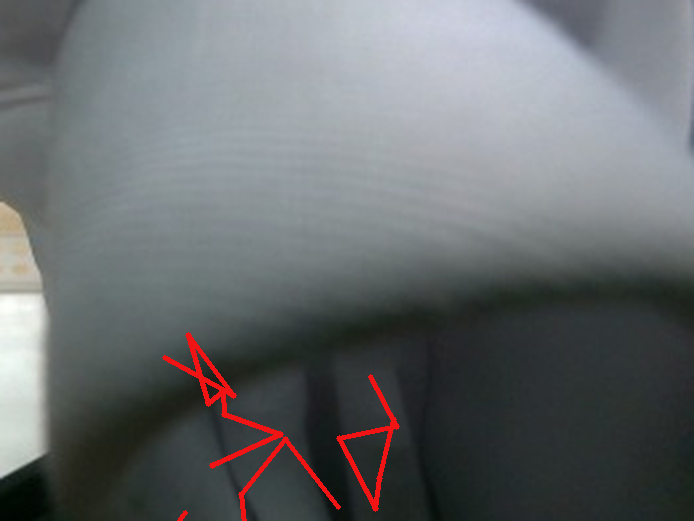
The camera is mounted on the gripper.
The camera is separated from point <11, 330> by 0.285 m.
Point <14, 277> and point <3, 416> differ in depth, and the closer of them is point <3, 416>.
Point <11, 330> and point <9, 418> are 0.053 m apart.
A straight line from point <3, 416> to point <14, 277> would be 0.082 m long.
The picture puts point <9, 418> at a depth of 0.252 m.
